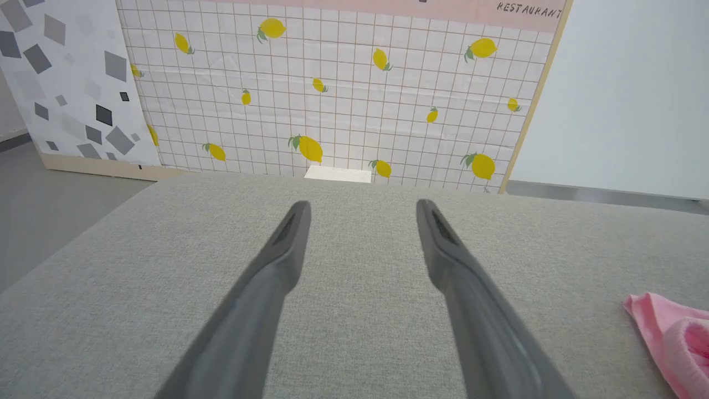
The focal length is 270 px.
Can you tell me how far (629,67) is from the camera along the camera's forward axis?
87.6cm

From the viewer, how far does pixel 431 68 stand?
0.766m

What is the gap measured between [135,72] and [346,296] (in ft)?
3.300

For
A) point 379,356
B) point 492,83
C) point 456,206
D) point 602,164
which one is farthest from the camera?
point 602,164

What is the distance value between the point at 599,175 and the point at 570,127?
0.928 feet

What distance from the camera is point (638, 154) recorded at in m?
1.020

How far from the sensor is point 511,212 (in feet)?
1.212

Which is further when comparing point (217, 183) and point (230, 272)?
point (217, 183)

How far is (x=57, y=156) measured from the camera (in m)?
1.012

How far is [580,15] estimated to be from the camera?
0.818 meters

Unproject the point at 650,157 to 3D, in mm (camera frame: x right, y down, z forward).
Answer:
(1199, -125, 1023)

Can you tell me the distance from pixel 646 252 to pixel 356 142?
0.715 m

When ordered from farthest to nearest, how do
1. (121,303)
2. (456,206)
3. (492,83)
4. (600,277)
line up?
(492,83), (456,206), (600,277), (121,303)

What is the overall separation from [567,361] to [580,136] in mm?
1132

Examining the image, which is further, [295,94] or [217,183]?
[295,94]

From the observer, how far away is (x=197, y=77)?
0.820 m

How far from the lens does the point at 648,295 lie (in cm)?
21.9

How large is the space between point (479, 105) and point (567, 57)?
1.308 feet

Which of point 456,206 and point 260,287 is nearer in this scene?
point 260,287

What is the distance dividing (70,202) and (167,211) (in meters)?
0.940

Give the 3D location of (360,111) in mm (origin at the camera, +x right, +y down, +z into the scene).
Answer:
(24, -241, 840)

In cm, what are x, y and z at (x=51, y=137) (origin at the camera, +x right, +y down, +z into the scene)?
(-114.2, -19.4, 96.7)

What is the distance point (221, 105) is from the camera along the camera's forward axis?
2.816ft
